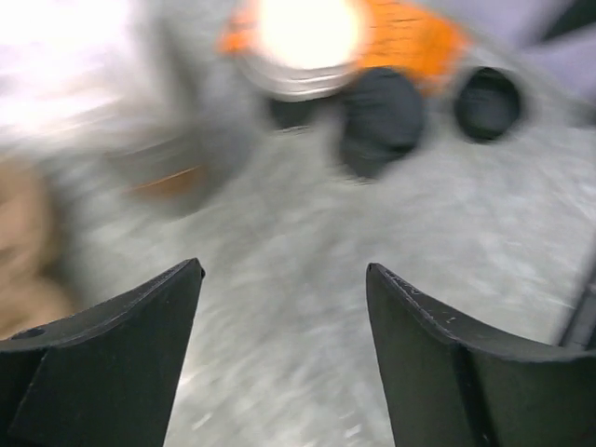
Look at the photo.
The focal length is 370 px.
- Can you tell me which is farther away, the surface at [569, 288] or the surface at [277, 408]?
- The surface at [569, 288]
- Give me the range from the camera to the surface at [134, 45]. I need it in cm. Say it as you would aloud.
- Twenty-three centimetres
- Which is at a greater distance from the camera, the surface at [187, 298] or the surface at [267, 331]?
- The surface at [267, 331]
